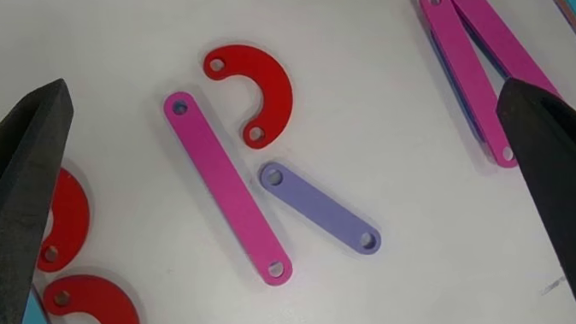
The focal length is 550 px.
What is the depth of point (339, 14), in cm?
36.9
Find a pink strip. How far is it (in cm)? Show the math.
Pixel: (185, 114)
Edges: (171, 94), (283, 282)
Apparent size = sqrt((283 - 171)^2 + (282 - 94)^2) = 219 px
Real size ≈ 13.2 cm
Depth = focal length * real size / apparent size = 550 * 13.2 / 219 = 33.2 cm
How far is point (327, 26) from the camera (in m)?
0.367
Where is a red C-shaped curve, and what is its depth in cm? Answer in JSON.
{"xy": [238, 59], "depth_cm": 35.4}
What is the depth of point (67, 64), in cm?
34.4
